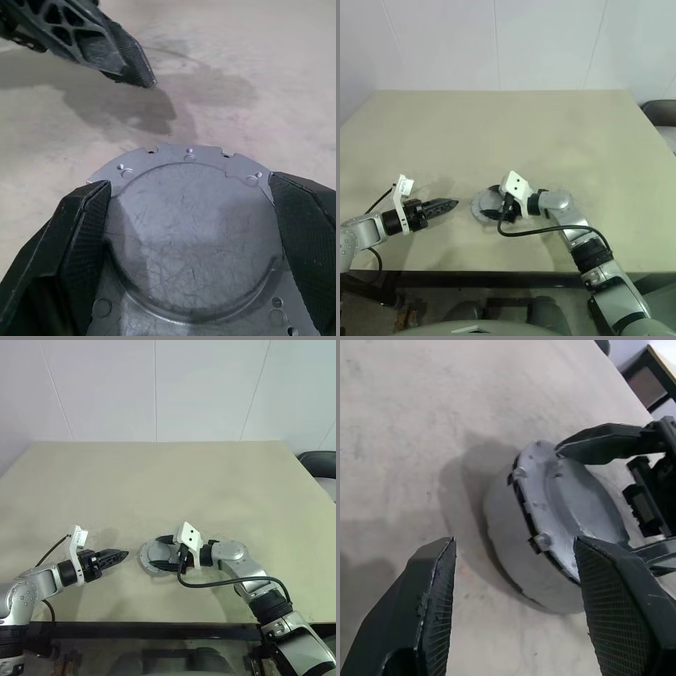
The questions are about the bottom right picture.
Q: I want the depth gap: how far behind point (646, 575) is point (455, 505)?
A: It's 0.093 m deeper.
Q: How far from the camera would you say the round grey motor housing at (504, 540) is?
A: Roughly 0.153 m.
Q: What's the camera depth reading for point (528, 623)?
A: Approximately 0.157 m.
